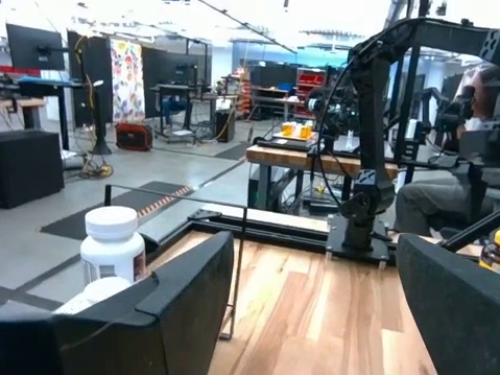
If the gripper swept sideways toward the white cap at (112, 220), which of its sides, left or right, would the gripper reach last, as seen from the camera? Left.
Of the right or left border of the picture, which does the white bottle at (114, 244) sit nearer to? Left.
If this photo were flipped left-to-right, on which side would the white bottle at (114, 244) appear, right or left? Right.
